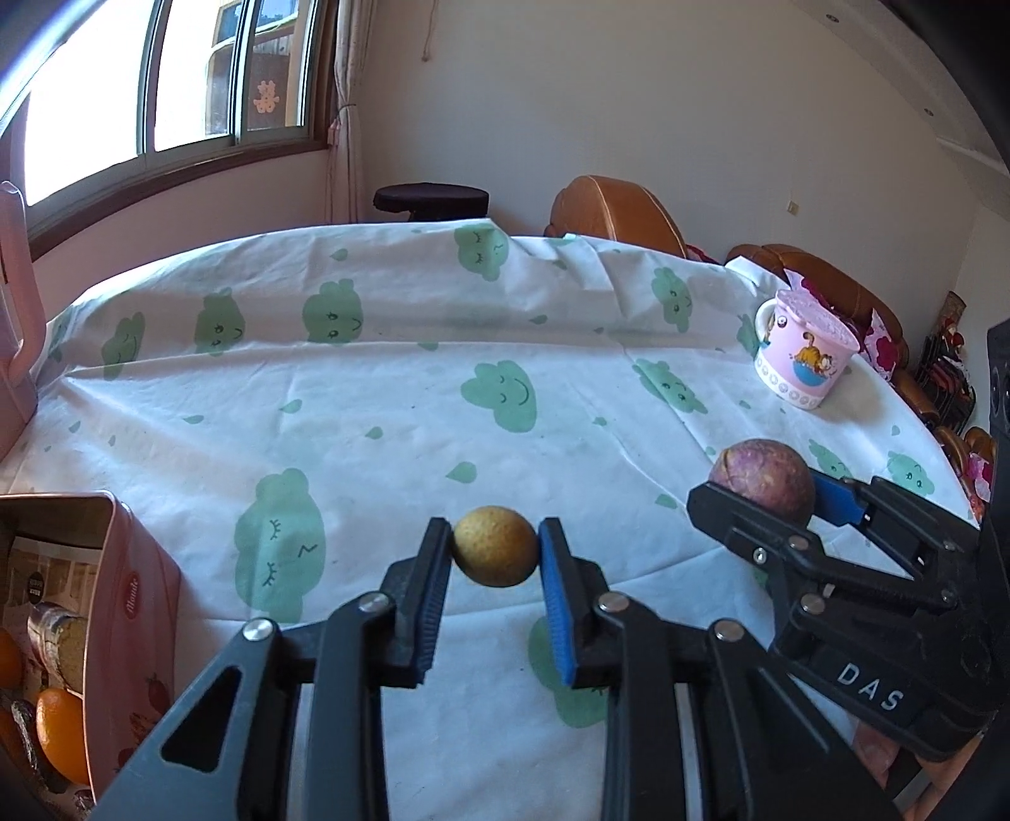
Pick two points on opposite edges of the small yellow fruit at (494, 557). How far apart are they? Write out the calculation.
Physical size ≈ 2.5 cm
Edge pixels: (493, 587), (498, 506)
Apparent size = √((498 - 493)² + (587 - 506)²) = 81 px
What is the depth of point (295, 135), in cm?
132.2
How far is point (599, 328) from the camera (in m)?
0.289
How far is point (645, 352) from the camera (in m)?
0.290
